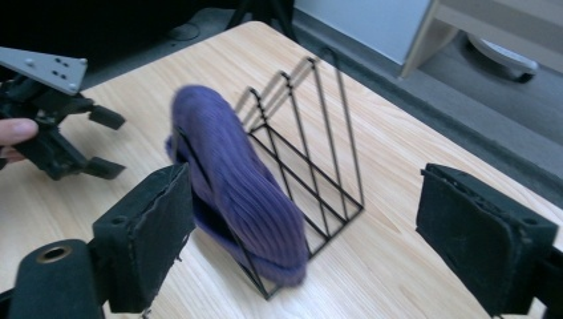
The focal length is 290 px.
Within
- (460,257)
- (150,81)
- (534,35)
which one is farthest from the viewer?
(534,35)

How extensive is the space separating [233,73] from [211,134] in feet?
1.140

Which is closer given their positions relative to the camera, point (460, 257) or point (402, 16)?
point (460, 257)

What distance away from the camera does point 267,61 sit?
533 millimetres

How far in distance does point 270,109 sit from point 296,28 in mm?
1477

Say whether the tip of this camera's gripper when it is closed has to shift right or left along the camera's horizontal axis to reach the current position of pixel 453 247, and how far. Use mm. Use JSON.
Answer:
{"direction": "right", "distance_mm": 40}

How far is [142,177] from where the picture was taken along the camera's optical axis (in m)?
0.375

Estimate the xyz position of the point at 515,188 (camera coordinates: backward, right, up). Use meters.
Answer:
(-0.391, 0.320, -0.039)

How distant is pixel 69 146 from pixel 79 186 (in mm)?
80

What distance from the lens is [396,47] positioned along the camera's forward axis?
1.395 metres

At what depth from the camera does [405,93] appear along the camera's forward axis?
4.612 feet

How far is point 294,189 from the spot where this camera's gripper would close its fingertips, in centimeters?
26.5

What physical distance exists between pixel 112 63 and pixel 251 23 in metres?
1.184

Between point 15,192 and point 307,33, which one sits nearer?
point 15,192

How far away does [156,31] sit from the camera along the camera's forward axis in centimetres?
150.1

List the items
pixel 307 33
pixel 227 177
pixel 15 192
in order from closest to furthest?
1. pixel 227 177
2. pixel 15 192
3. pixel 307 33

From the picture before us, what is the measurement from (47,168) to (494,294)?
36.9 centimetres

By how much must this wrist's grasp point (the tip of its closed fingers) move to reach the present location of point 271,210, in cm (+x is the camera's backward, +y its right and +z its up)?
(-9.1, -1.5, -3.0)

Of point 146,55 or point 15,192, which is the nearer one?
point 15,192

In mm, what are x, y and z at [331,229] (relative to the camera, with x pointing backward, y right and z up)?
(-343, 60, -83)

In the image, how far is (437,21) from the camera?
130.6cm

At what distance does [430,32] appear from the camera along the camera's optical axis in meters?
1.323

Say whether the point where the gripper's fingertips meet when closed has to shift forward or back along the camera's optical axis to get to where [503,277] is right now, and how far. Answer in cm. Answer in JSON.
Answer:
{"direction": "back", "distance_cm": 4.8}

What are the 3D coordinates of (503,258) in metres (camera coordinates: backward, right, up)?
(-0.064, 0.050, -0.022)

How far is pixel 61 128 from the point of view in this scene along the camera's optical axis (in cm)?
41.7

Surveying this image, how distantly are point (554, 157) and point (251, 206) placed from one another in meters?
1.526

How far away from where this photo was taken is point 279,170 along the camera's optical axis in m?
0.390
